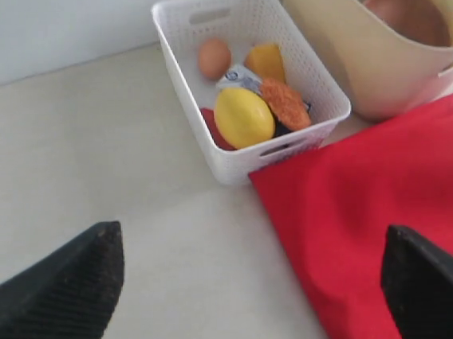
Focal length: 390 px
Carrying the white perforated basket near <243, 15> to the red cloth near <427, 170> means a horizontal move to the right in the frame.
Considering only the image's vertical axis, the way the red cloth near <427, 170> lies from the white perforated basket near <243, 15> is down.
